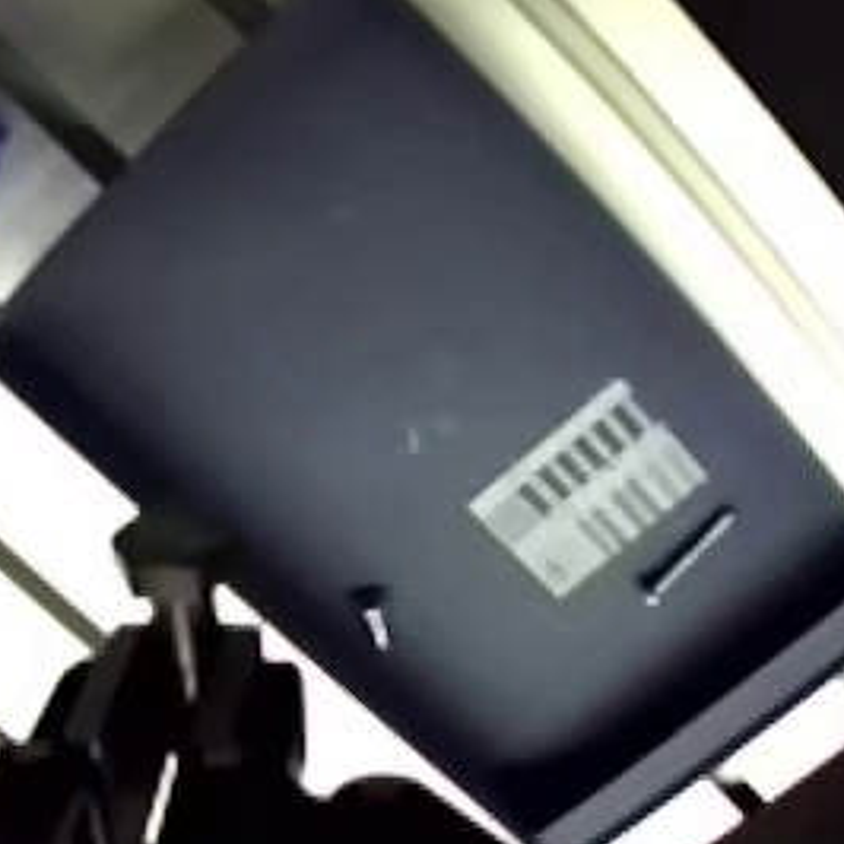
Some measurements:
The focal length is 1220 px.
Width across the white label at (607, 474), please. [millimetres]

50 mm

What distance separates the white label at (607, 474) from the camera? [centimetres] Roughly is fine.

30 cm

